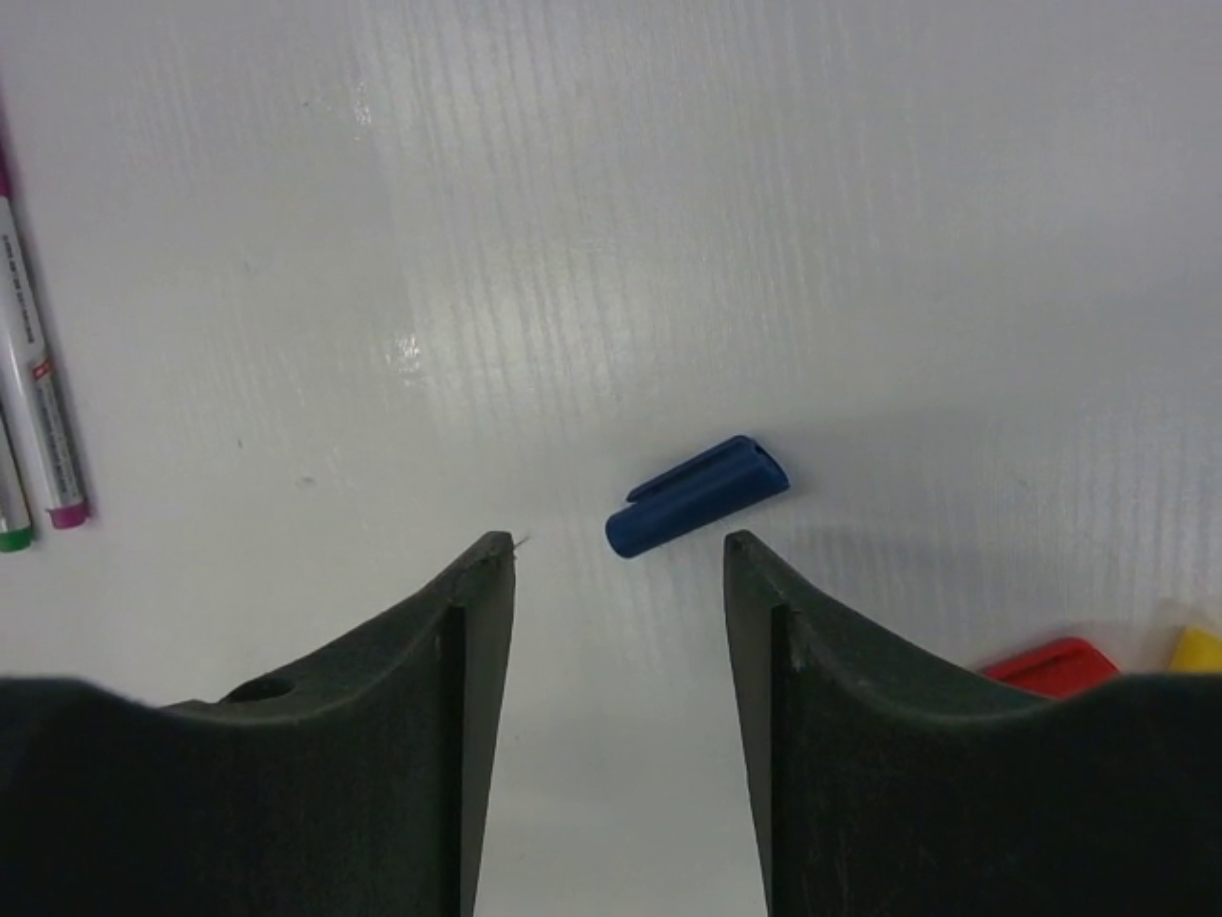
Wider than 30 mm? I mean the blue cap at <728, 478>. No.
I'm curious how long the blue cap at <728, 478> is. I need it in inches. 1.6 in.
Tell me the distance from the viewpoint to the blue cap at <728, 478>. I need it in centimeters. 15.7 cm.
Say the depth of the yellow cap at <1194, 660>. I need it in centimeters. 14.0 cm.
